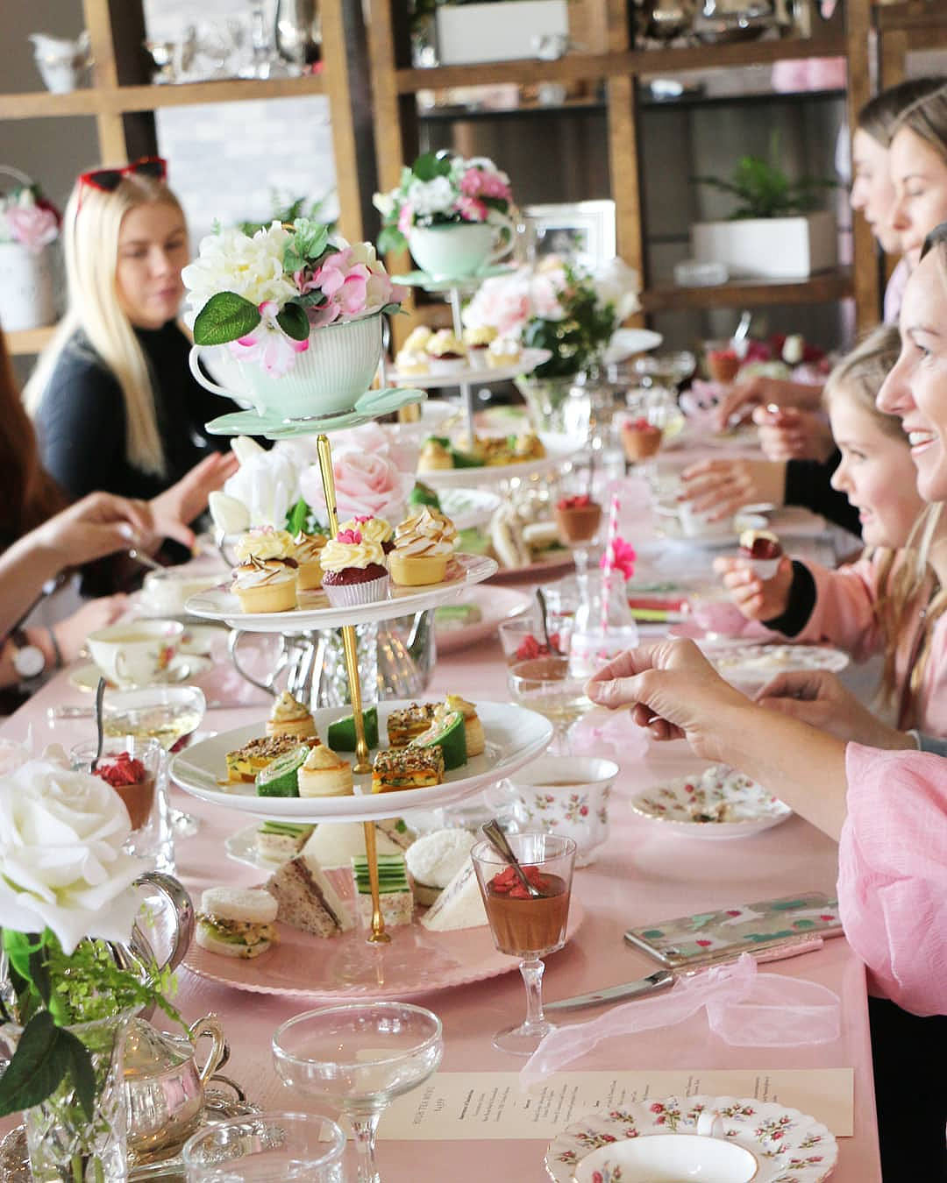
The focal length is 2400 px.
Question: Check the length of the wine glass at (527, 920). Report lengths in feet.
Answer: 0.4

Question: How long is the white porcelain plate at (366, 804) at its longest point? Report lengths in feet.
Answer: 0.7

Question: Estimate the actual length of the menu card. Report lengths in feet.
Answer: 0.8

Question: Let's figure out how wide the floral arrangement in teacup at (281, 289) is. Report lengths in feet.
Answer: 0.4

